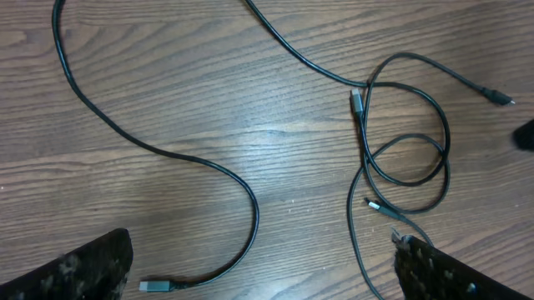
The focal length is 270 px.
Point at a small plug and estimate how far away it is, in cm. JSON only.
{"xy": [501, 99], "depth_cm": 33.4}
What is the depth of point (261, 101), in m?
0.29
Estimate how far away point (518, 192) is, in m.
0.34
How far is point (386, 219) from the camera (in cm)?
30.7
